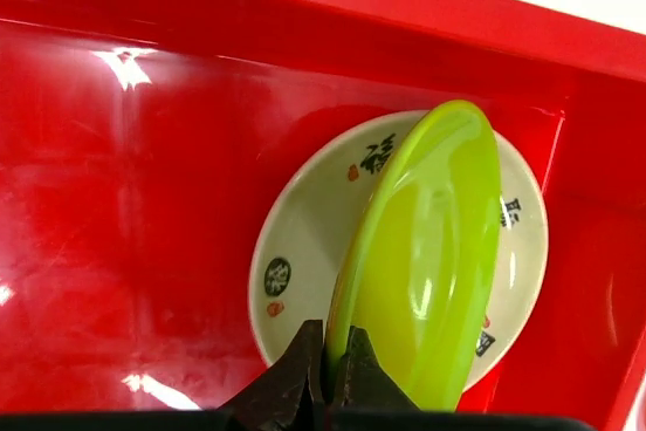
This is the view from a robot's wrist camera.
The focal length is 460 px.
What lateral offset separates the cream plate @ (311, 221) from the gripper's fingertips? 1.2 cm left
gripper pushed 7 cm where it points... still short of the cream plate @ (311, 221)? no
tcp to the lime green plate @ (416, 274) along the approach axis, how far about 3.4 cm
Left of the end effector or right of it, where's the red plastic bin @ (148, 127)? left
